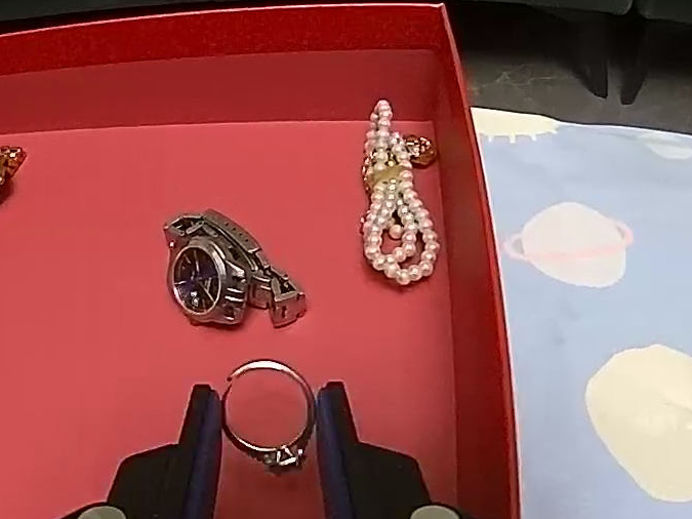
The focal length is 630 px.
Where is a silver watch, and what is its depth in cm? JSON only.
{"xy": [221, 272], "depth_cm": 16.9}
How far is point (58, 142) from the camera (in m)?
0.245
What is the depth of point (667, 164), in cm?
19.4
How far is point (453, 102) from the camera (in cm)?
17.1
